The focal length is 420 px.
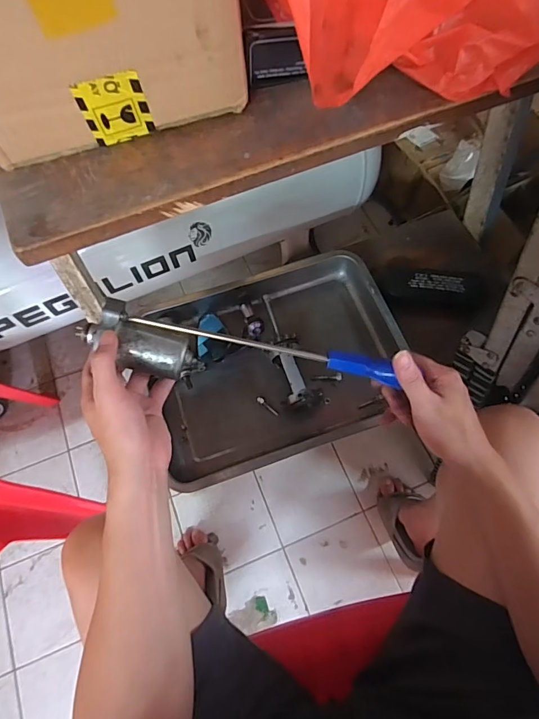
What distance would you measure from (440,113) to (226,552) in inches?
34.72

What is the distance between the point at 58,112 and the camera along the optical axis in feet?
0.980

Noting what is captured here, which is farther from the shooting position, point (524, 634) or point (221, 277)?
point (221, 277)

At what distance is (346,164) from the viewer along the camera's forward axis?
33.84 inches

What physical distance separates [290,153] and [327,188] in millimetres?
604

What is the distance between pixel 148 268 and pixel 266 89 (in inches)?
21.80

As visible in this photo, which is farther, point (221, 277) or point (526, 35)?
point (221, 277)

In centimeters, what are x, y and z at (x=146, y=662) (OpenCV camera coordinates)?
(-9.9, 24.4, 33.7)

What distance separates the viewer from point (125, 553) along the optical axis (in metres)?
0.352

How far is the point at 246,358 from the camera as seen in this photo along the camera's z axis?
66.2 cm

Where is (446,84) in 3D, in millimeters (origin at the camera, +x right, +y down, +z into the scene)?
(142, -221, 338)

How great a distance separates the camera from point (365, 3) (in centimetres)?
29.3

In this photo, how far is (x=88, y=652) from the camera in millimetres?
343

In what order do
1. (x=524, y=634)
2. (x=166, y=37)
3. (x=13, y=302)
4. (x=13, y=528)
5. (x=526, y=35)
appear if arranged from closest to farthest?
(x=166, y=37) < (x=526, y=35) < (x=524, y=634) < (x=13, y=528) < (x=13, y=302)

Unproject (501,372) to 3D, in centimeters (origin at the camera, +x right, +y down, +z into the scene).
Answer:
(28.1, 1.6, 50.8)

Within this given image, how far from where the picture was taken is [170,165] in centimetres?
32.2

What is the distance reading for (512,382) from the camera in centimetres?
50.8

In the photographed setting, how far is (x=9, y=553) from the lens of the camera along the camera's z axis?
93.7 centimetres

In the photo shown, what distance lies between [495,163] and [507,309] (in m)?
0.346

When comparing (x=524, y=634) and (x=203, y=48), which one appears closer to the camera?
(x=203, y=48)

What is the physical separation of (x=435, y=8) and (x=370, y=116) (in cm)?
8.2

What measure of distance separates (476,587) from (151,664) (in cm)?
31.0

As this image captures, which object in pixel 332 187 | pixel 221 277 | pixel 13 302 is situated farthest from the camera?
pixel 221 277
